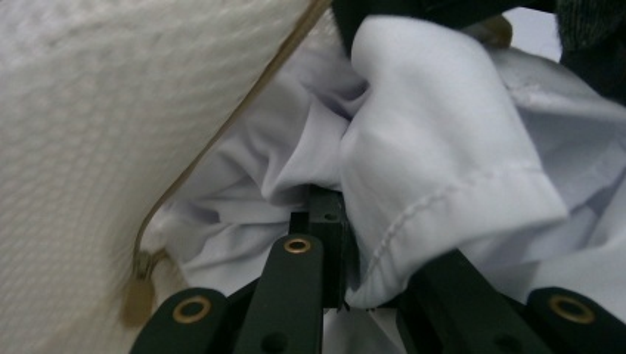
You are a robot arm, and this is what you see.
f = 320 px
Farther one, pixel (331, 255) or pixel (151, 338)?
pixel (331, 255)
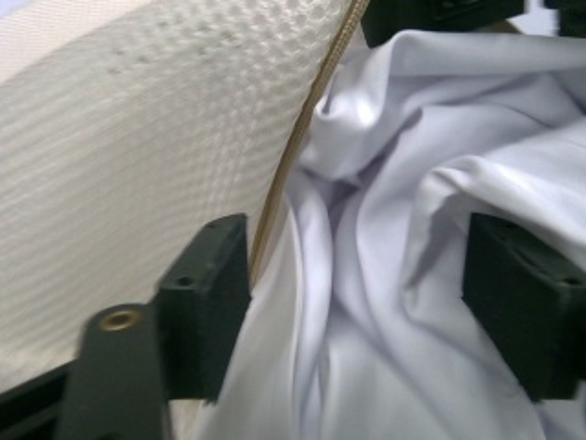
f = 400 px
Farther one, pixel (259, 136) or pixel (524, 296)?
pixel (259, 136)
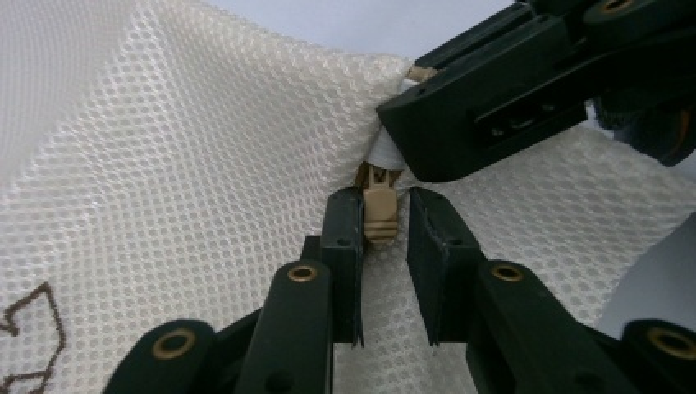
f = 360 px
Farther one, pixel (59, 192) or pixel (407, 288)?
pixel (59, 192)
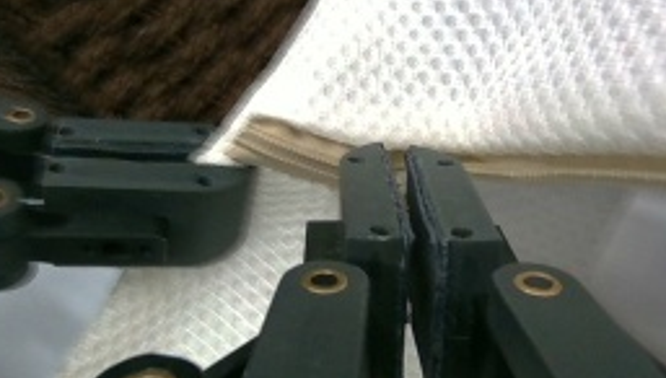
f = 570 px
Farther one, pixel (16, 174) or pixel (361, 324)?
pixel (16, 174)
